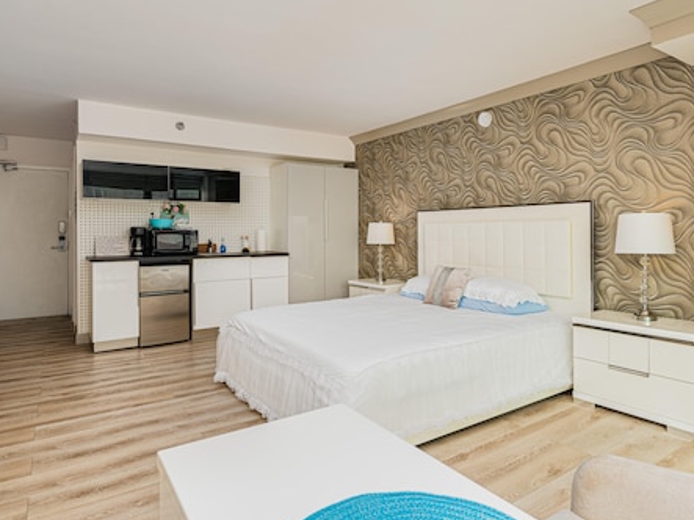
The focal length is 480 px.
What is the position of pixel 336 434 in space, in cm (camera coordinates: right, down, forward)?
(-2, 49, 140)

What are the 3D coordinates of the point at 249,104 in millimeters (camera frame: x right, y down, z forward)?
(-948, -1567, 4903)

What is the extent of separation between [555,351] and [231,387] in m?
2.40

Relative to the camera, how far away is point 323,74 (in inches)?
156

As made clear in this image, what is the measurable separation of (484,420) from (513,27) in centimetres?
250

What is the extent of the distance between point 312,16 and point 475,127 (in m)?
2.31

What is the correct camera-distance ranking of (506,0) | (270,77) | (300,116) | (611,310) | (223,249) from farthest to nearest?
(223,249) → (300,116) → (270,77) → (611,310) → (506,0)

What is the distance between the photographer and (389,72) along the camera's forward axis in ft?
12.7

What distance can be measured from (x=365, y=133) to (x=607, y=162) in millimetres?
3429

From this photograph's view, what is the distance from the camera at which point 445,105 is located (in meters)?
4.83

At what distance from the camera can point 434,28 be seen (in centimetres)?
299

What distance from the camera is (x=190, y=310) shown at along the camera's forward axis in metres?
5.66

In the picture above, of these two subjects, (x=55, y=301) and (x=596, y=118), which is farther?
(x=55, y=301)

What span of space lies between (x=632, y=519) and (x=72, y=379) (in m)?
4.29

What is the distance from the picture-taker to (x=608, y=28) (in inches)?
112

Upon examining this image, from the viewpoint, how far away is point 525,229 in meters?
4.00

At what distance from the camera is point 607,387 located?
303 centimetres

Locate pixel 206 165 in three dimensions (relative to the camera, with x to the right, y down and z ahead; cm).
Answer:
(-173, -120, 623)

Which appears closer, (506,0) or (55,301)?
(506,0)

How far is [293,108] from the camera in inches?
199

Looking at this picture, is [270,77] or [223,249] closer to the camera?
[270,77]

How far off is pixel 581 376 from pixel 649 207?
4.21ft

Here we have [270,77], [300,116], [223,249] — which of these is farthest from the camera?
[223,249]
